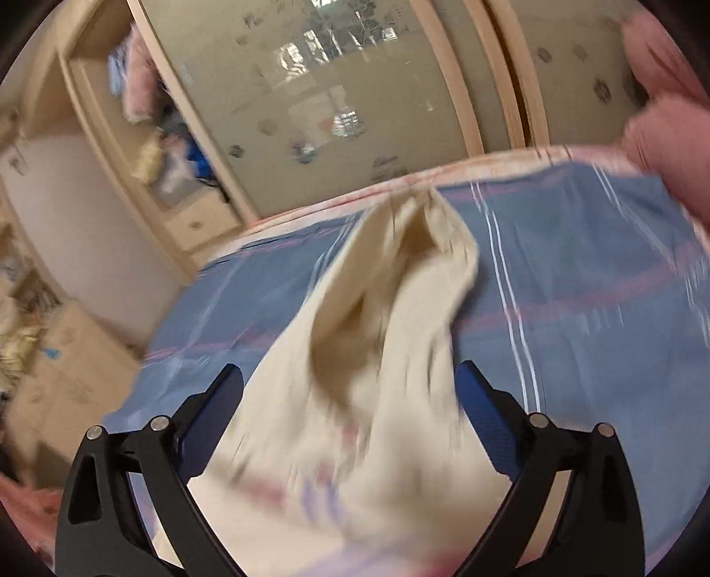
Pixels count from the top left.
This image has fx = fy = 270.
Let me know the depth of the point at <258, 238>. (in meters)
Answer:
0.776 m.
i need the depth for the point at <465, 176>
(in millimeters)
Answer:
569 mm.
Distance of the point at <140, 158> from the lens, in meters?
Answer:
0.813 m.
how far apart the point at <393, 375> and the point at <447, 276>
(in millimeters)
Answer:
135 mm.
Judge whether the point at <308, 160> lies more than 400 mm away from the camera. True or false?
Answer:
True.
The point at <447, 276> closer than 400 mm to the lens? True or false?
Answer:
True.
